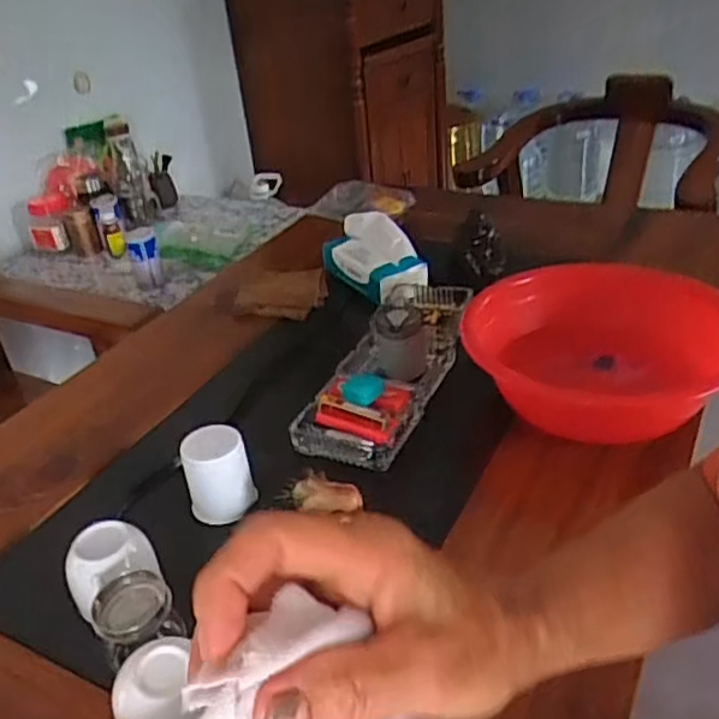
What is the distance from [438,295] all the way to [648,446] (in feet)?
1.309

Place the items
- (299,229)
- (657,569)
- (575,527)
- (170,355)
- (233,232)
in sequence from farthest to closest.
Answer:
1. (233,232)
2. (299,229)
3. (170,355)
4. (575,527)
5. (657,569)

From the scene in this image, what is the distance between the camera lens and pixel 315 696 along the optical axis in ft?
0.699

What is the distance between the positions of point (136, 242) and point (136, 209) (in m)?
0.353

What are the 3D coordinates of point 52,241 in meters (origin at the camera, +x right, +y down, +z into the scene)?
(-0.732, -0.282, 1.748)

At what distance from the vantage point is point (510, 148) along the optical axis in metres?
1.770

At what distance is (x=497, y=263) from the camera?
1.142 meters

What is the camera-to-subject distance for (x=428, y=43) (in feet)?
8.277

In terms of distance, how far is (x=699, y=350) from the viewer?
2.760 ft

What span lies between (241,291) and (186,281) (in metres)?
0.510

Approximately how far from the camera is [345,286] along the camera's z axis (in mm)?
1123

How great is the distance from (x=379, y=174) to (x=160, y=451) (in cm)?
189.6

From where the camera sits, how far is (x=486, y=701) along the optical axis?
24.1 cm

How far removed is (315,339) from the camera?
3.421 feet

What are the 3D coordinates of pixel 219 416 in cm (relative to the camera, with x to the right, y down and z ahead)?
(-18.1, 7.4, 95.0)

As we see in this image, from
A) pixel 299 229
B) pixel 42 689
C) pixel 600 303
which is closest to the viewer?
pixel 42 689

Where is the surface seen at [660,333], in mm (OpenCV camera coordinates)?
(356, -31, 868)

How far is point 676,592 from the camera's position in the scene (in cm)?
32.9

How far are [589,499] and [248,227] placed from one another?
125.0 cm

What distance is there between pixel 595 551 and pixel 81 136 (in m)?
1.760

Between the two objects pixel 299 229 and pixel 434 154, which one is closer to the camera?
pixel 299 229

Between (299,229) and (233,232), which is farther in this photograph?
(233,232)
